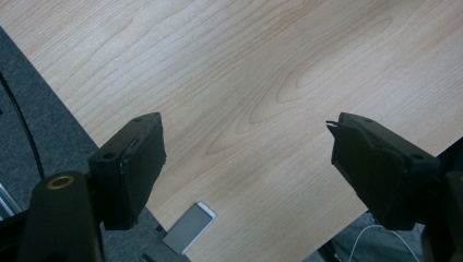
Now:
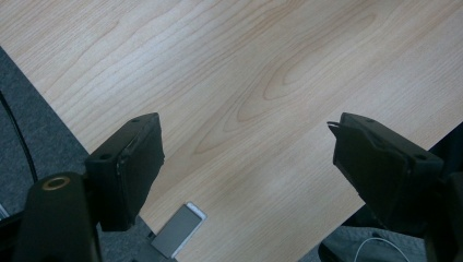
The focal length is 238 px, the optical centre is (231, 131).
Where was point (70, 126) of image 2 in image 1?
[83, 124]
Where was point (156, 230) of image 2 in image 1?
[167, 228]
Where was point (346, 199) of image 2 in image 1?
[354, 201]
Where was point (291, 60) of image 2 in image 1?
[305, 63]
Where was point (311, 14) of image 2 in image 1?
[327, 16]
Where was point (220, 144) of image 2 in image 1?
[231, 145]
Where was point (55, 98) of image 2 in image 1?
[68, 96]
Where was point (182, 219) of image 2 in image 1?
[193, 218]
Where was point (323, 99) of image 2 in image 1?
[336, 103]
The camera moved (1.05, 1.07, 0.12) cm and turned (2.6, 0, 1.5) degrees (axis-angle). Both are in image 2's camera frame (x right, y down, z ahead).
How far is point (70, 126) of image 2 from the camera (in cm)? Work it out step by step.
Match in image 1: (83, 124)
Lens distortion: small
Corrected for the turn = (83, 124) rotated by (-2.6, 0, -1.5) degrees = (83, 139)
Disparity in x = 83 - 70 = 13 px
Pixels from centre = 83 - 231 = -148 px
Depth = (focal length * move right - pixels from centre * move ahead) / disparity = (238 * 1.05 - (-148) * 0.12) / 13 = (249.9 - (-17.76)) / 13 = 267.66 / 13 = 20.6 cm
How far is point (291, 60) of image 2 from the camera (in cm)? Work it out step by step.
Match in image 1: (305, 63)
Lens distortion: small
Corrected for the turn = (305, 63) rotated by (-2.6, 0, -1.5) degrees = (302, 73)
Disparity in y = 73 - 60 = 13 px
Pixels from centre = 73 - 131 = -58 px
Depth = (focal length * move down - pixels from centre * move ahead) / disparity = (238 * 1.07 - (-58) * 0.12) / 13 = (254.66 - (-6.96)) / 13 = 261.62 / 13 = 20.1 cm
